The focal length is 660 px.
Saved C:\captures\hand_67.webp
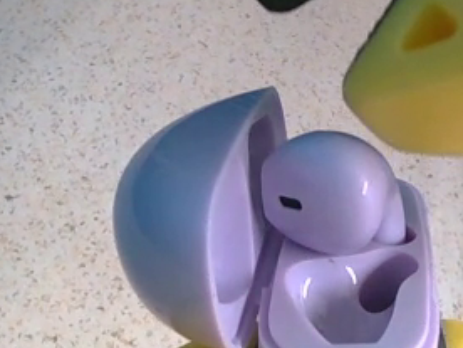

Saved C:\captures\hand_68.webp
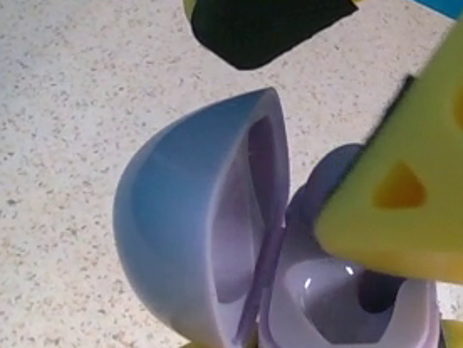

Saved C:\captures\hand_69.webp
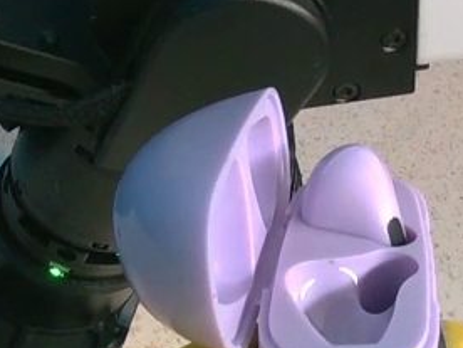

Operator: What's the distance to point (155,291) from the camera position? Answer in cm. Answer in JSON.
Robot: {"estimate_cm": 7.0}
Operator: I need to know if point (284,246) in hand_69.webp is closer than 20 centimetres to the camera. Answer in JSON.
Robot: {"estimate": true}
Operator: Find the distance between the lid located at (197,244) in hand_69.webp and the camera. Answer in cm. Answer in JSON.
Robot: {"estimate_cm": 6.6}
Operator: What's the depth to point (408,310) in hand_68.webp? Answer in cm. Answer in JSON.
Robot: {"estimate_cm": 7.2}
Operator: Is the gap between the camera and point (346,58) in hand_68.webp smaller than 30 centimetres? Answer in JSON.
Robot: {"estimate": false}
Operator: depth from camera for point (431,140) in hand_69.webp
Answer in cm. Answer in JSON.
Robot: {"estimate_cm": 50.3}
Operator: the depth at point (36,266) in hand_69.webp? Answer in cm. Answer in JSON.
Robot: {"estimate_cm": 21.6}
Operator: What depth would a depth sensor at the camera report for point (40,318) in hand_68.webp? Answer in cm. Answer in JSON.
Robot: {"estimate_cm": 35.4}
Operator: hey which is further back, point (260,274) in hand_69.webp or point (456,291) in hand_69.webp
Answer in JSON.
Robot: {"estimate": "point (456,291) in hand_69.webp"}
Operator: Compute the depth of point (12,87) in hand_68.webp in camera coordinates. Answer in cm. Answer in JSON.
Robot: {"estimate_cm": 44.2}
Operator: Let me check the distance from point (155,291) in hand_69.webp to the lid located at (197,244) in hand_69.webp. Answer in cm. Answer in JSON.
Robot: {"estimate_cm": 0.8}
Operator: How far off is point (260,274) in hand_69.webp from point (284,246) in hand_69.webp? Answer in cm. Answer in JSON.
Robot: {"estimate_cm": 0.5}
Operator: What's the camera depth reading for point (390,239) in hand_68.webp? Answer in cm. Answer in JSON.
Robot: {"estimate_cm": 6.0}
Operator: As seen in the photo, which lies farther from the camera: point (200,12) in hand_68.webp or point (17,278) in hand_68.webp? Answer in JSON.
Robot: {"estimate": "point (17,278) in hand_68.webp"}
